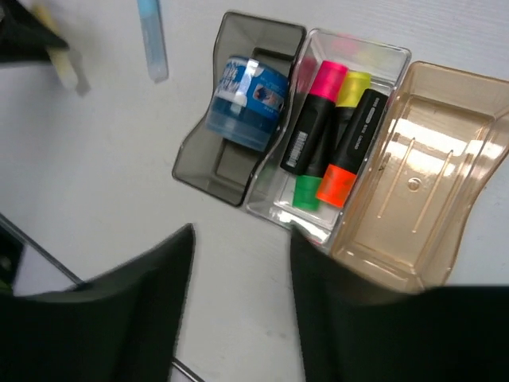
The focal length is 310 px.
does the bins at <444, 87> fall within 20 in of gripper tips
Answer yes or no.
yes
